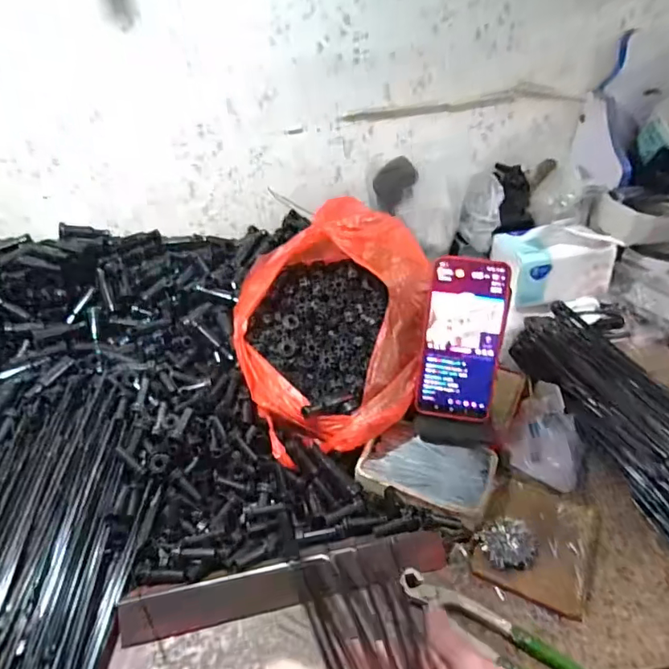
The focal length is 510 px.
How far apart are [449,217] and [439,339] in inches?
11.36

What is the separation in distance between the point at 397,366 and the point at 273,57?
1.470 ft

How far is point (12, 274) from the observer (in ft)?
2.324

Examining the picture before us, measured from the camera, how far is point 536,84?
78.3cm

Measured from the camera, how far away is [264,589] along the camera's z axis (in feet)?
1.462

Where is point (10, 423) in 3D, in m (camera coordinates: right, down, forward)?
(-0.356, 0.098, 0.557)

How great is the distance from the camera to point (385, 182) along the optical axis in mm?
700

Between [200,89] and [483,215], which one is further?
[483,215]

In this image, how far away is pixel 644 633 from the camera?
429 mm

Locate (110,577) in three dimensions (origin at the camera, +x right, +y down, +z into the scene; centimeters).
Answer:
(-19.7, 21.4, 44.5)

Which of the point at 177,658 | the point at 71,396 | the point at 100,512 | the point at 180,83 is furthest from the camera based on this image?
the point at 180,83

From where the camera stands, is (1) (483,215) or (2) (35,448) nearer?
(2) (35,448)

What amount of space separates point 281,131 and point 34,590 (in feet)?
2.037

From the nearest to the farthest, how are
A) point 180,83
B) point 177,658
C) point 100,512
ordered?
point 177,658
point 100,512
point 180,83

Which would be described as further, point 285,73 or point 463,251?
point 463,251

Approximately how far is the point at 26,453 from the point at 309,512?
296mm

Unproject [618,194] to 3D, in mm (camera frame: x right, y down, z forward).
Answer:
(410, -201, 741)

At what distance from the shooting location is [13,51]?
0.613m

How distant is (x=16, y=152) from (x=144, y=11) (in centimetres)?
25.2

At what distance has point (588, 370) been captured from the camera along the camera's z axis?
60.5cm

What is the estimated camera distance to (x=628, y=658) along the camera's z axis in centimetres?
41.4

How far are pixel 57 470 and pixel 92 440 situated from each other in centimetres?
4.2

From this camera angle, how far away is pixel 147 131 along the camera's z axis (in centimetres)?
69.6
